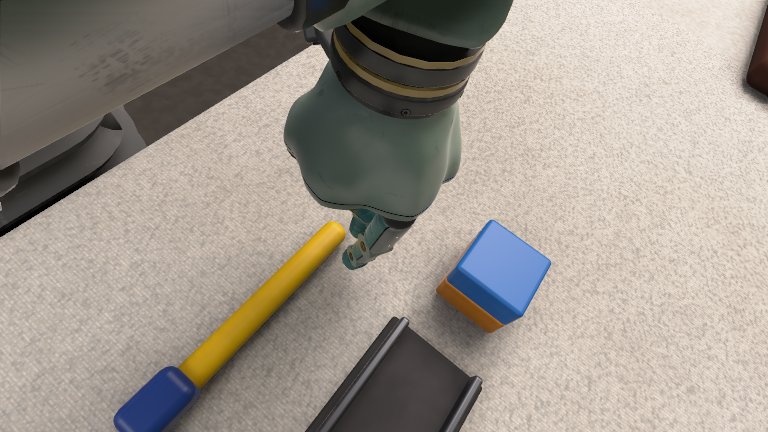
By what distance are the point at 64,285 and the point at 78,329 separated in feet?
0.125

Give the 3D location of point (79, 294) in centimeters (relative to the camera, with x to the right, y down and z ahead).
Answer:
(-23.0, 5.9, 28.7)

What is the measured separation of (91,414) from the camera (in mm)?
253

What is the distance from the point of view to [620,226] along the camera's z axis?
0.411 metres

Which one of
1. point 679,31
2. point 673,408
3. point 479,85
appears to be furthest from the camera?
point 679,31

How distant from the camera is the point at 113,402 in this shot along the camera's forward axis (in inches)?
10.16

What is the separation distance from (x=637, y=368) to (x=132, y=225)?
0.453 meters

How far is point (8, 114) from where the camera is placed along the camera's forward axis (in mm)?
60

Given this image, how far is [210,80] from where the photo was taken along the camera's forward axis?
1.430 metres

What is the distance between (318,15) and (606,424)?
1.198ft

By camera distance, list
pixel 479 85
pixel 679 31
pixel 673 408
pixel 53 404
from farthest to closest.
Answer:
pixel 679 31 > pixel 479 85 > pixel 673 408 > pixel 53 404

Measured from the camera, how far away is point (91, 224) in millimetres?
314

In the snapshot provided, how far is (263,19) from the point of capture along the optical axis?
0.079 m

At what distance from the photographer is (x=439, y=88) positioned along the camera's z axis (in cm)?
14.3

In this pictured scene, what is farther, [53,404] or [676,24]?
[676,24]

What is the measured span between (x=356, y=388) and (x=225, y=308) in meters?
0.120

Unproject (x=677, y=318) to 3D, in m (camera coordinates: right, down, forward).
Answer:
(0.284, 0.099, 0.368)

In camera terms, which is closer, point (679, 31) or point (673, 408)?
point (673, 408)

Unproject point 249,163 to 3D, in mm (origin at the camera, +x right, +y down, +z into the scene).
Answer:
(-130, -51, 369)

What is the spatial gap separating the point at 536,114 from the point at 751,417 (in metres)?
0.360

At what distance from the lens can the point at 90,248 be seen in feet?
0.998

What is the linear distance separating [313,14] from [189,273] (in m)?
0.282

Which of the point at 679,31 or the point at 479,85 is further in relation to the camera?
the point at 679,31
